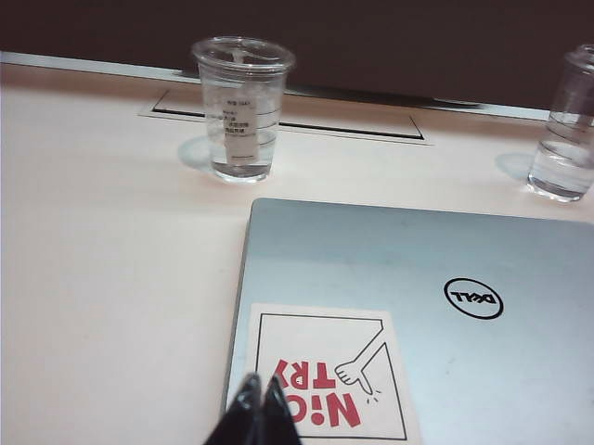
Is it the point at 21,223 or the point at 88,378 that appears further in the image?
the point at 21,223

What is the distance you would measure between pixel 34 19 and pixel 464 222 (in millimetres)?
660

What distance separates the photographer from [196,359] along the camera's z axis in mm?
256

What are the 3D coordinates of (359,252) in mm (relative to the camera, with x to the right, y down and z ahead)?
(43, 23, 328)

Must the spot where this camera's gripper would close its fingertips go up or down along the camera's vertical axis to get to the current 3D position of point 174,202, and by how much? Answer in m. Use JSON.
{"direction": "up", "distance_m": 0.058}

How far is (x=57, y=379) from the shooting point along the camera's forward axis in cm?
23.5

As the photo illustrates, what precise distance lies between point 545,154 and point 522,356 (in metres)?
0.30

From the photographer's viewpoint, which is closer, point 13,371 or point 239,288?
point 13,371

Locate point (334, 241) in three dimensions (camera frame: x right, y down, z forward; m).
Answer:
(0.024, 0.014, 0.336)

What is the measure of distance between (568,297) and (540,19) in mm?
487

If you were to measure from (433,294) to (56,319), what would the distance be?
25.0cm

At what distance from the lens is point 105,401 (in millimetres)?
228

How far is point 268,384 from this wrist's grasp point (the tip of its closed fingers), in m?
0.13

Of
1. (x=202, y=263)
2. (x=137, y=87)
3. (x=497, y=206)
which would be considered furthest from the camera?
(x=137, y=87)

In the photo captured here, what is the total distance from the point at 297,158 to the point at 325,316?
268 mm

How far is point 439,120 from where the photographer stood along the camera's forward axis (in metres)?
0.67

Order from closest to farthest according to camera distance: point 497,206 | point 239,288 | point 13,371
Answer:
1. point 13,371
2. point 239,288
3. point 497,206

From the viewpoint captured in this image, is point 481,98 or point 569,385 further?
point 481,98

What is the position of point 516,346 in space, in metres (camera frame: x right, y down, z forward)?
(0.133, 0.077, 0.267)

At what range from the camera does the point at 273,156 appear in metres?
0.45

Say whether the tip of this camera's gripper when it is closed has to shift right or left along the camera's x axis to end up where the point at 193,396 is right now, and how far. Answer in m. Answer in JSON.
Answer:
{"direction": "left", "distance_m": 0.053}

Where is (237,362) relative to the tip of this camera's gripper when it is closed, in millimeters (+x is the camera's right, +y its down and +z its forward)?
(-28, 39, 140)

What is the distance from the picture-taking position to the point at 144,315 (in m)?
0.28

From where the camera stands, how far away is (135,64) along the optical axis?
2.148ft

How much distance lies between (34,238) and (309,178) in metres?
0.26

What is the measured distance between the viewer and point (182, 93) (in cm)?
64.1

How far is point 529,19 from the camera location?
2.015 ft
